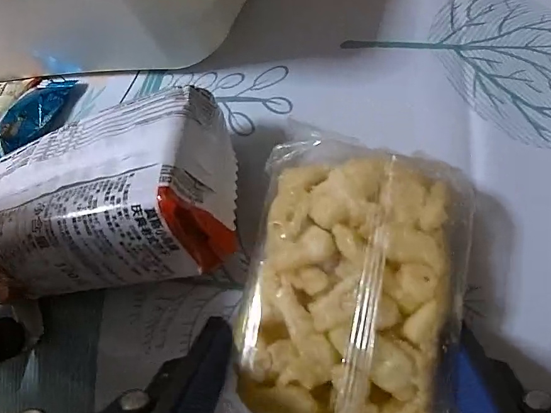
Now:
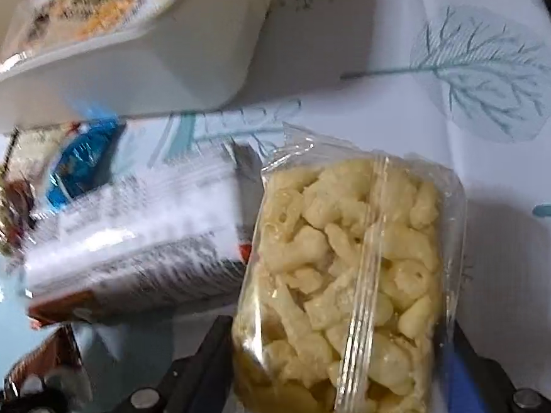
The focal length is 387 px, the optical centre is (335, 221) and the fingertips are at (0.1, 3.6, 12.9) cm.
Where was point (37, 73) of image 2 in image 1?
out of view
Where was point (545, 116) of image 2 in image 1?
out of view
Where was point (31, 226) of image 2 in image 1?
out of view
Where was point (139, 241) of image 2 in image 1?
[53, 183]
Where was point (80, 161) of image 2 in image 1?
[27, 121]
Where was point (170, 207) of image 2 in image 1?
[99, 147]
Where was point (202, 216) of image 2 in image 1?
[129, 155]
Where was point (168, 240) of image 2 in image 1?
[82, 180]
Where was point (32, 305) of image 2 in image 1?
out of view
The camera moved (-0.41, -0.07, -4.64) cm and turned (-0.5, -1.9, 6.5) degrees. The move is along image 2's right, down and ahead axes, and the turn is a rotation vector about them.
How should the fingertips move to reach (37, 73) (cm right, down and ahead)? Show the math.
In image 1: out of view, so can't triangulate
Depth ≈ 16.9 cm
Right of the camera ≈ -18.0 cm
Down from the camera ≈ -9.0 cm
Offset = (right, down, depth) − fingertips = (-18.0, -9.0, 16.9) − (0.1, 3.6, 12.9) = (-18.1, -12.6, 4.0) cm
Between the fingers? no
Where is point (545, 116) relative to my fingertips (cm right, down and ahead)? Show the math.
In image 1: out of view, so can't triangulate
Depth ≈ 18.7 cm
Right of the camera ≈ 11.7 cm
Down from the camera ≈ -5.9 cm
Offset = (right, down, depth) − fingertips = (11.7, -5.9, 18.7) − (0.1, 3.6, 12.9) = (11.6, -9.5, 5.8) cm
Between the fingers? no
